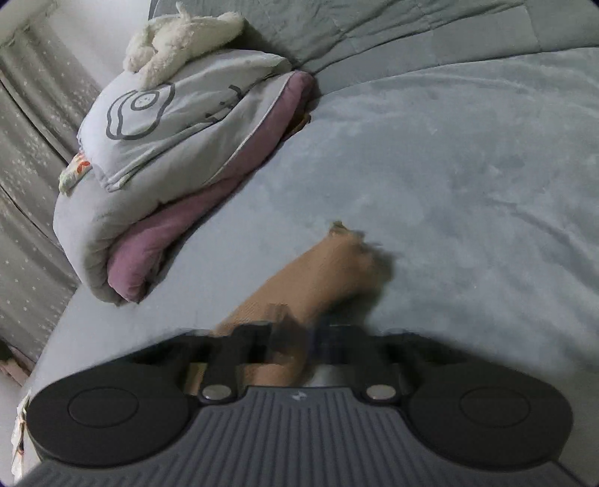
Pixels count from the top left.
The spot at pixel <99, 126> vs the spot at pixel <460, 331>: is the first one nearer the camera? Return a boolean. false
What's the camera's distance to the spot at pixel <267, 56>? 40.7cm
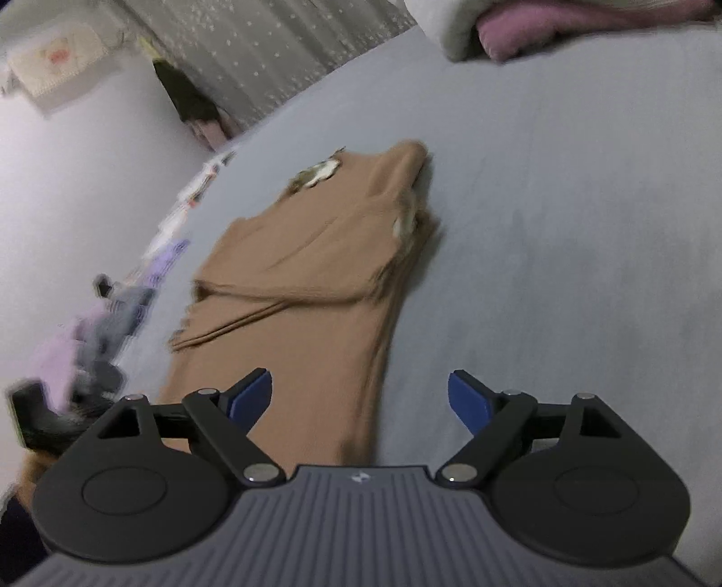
The spot at pixel <287, 97> vs the spot at pixel <207, 320>: is the first one nearer the camera? Return a boolean. false
What's the camera's distance to the spot at pixel <179, 132>? 225.8cm
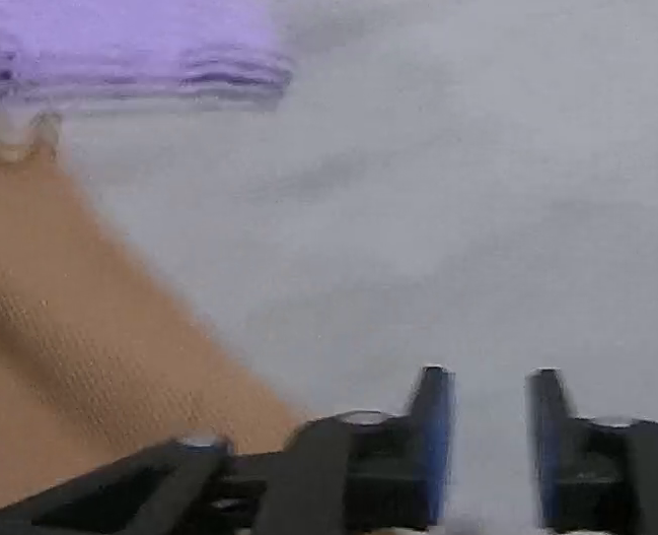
The spot at pixel <89, 26> vs the spot at pixel <457, 502>: is the first one nearer the camera? Return a boolean. false
What's the camera's distance to the spot at pixel <480, 356>? 26.9cm
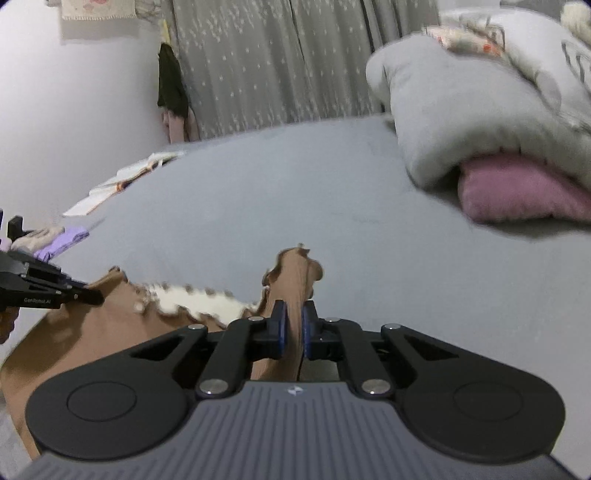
The spot at pixel <502, 349> vs the spot at pixel <339, 250>: is the first one nearer the camera? Return a boolean. true
What's the camera's distance to the spot at pixel <173, 242>? 40.6cm
